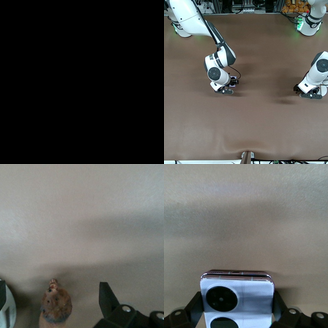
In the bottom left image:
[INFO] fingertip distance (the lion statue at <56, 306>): 0.7in
